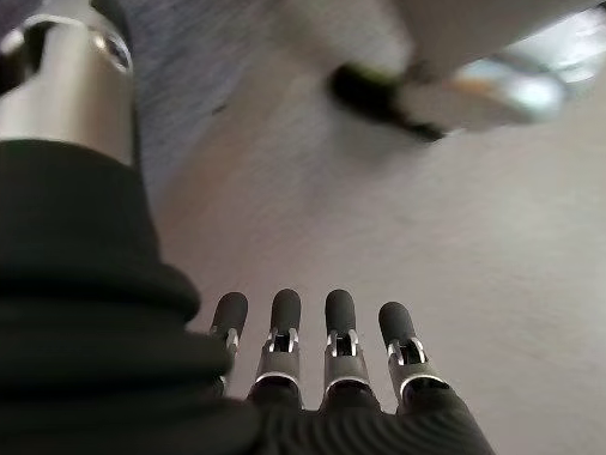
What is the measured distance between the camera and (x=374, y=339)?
0.671 meters

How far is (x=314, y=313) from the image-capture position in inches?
26.36

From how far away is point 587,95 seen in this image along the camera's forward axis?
1.693 ft

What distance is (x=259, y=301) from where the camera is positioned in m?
0.672

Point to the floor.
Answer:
[304,329]
